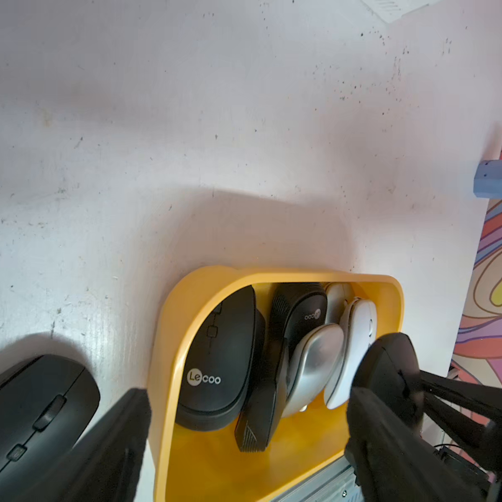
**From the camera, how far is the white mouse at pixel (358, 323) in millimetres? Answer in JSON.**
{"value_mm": 275}

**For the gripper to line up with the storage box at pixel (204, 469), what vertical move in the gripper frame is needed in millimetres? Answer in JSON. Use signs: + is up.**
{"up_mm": -146}

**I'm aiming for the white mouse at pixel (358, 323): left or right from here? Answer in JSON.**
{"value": "right"}

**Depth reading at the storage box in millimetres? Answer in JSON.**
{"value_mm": 210}

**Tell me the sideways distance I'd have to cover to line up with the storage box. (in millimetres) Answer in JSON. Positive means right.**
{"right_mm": -31}

